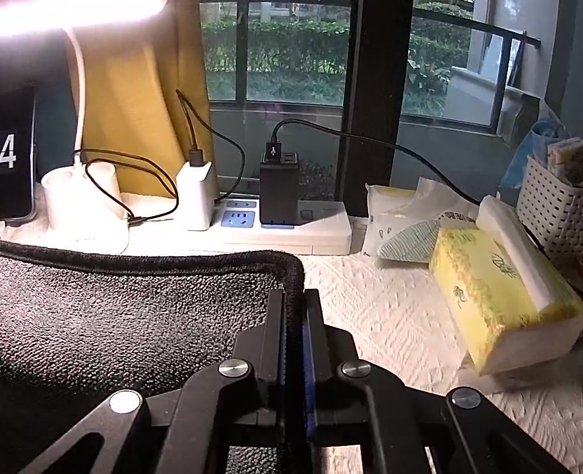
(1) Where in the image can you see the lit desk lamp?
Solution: (x=79, y=198)
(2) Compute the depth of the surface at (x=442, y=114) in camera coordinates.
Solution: 2.114 m.
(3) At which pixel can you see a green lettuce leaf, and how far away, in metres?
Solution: No green lettuce leaf visible.
